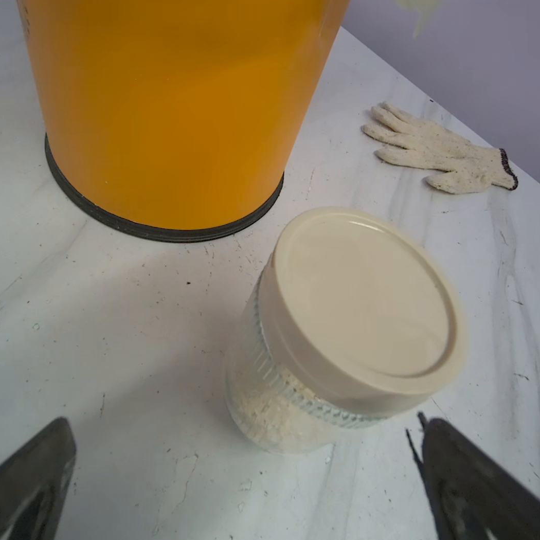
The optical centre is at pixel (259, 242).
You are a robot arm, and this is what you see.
from the fingertips to the beige lid, what's the x, y, z offset in inches? axes are x right, y down, z forward.
1.5, -1.1, 1.3
